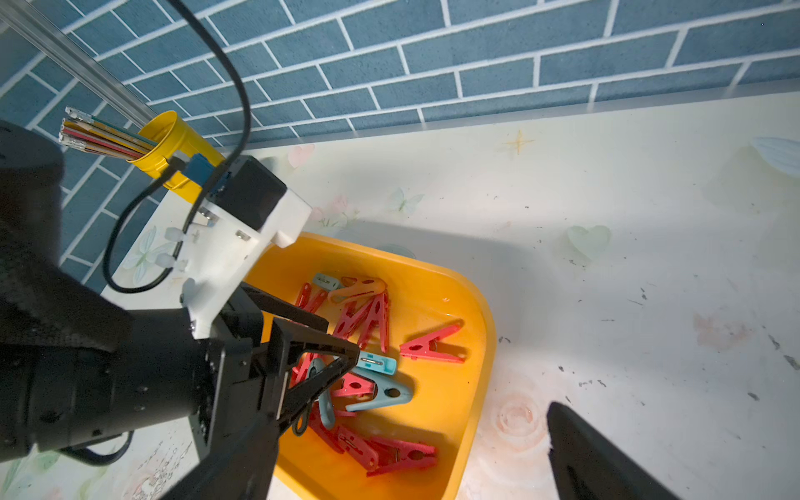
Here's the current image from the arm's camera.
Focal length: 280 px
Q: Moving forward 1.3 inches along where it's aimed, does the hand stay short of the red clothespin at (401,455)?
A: yes
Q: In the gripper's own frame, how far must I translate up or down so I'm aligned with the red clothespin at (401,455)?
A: 5.4 inches down
